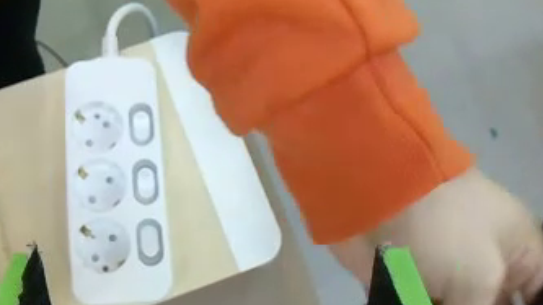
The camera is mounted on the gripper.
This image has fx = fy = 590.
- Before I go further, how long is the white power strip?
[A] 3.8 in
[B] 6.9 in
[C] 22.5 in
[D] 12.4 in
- B
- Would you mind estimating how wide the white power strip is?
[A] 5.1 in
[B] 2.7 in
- B
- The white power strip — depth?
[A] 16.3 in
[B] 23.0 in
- A
